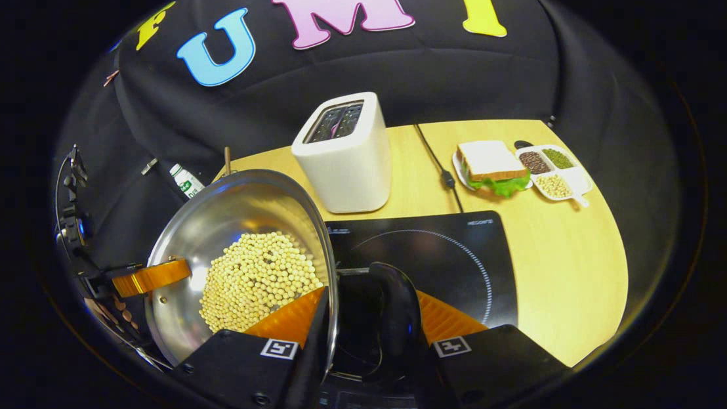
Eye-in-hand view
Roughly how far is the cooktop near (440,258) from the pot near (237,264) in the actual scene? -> Measured in 3D, the distance from the cooktop near (440,258) to the pot near (237,264) is 9.5in.
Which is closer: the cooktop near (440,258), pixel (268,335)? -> Of the cooktop near (440,258) and pixel (268,335), the camera is closer to pixel (268,335).
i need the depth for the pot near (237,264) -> The picture puts the pot near (237,264) at a depth of 8.0in.
